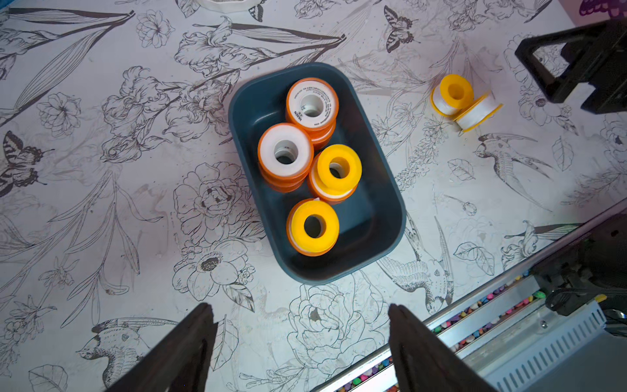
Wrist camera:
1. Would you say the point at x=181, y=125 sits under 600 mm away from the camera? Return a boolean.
true
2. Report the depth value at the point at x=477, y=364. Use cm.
29.9 cm
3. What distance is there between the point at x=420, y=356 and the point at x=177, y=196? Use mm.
319 mm
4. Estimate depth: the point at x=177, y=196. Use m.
0.307 m
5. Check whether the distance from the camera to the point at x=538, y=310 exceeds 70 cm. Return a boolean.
false
